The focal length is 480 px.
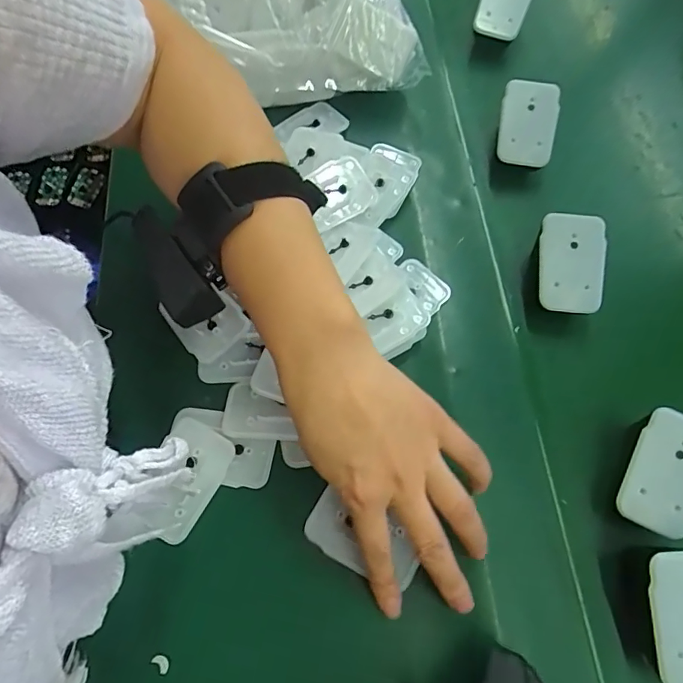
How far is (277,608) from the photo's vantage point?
0.925 feet

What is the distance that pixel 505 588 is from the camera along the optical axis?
13.02 inches

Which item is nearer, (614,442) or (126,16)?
(126,16)

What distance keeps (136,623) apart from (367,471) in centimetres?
16.6

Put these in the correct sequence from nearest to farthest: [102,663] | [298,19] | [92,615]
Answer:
[92,615], [102,663], [298,19]

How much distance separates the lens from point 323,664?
272 mm

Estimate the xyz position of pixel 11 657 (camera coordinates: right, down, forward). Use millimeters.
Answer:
(-108, 103, 156)

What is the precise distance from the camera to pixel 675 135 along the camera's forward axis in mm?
417

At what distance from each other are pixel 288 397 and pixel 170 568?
0.136 metres

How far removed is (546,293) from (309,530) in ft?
0.714

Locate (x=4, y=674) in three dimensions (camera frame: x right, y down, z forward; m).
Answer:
(-0.109, 0.107, 0.155)

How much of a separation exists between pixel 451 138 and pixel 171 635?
40.0 cm

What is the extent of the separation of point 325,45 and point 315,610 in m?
0.395

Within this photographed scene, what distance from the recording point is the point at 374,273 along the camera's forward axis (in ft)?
1.088

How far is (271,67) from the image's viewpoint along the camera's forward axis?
379mm

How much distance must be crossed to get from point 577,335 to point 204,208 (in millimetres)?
267

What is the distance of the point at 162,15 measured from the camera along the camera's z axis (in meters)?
0.251

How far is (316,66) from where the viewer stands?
0.379 meters

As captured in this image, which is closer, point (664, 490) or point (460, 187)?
point (664, 490)

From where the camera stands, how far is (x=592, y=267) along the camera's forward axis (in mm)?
320

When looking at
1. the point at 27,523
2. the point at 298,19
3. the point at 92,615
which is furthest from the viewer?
the point at 298,19

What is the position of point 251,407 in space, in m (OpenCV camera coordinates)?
(-0.060, 0.044, 0.317)

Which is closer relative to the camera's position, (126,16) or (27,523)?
(27,523)
